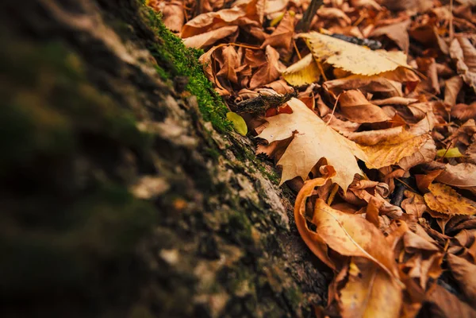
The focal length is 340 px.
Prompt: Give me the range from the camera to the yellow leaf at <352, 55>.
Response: About 35.0 centimetres.

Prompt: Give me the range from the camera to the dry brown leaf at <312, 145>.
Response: About 26.2 centimetres.

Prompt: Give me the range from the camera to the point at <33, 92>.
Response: About 12.9 centimetres.

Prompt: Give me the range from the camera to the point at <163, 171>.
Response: About 16.6 centimetres.

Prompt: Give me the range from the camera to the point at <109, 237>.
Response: About 13.5 centimetres.

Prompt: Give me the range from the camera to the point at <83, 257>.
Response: About 12.8 centimetres.

